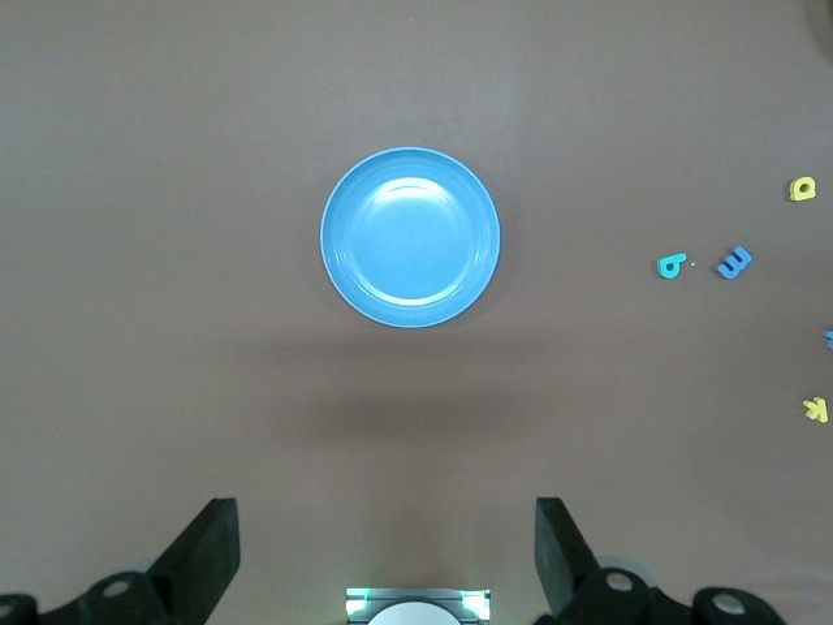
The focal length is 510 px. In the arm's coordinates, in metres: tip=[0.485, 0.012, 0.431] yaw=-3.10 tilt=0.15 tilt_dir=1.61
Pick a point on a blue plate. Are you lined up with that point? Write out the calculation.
Blue plate: at (409, 236)
Spot straight below the gripper: (411, 284)
Error right in the picture ≈ -0.001 m
Error up in the picture ≈ 0.054 m
Picture right, in the arm's axes = (cos(yaw), sin(yaw)) = (cos(-3.10), sin(-3.10)) = (-0.999, -0.042)
Picture up, in the arm's axes = (-sin(yaw), cos(yaw)) = (0.042, -0.999)
Move = error right × picture right + error up × picture up = -0.001 × (-0.999, -0.042) + 0.054 × (0.042, -0.999) = (0.003, -0.054) m
New position = tip + move = (0.485, 0.012) + (0.003, -0.054) = (0.488, -0.042) m
Distance to move = √(0.003² + (-0.054)²) = 0.054 m
Lined up (within 0.02 m)? 0.054 ≥ 0.02, so no
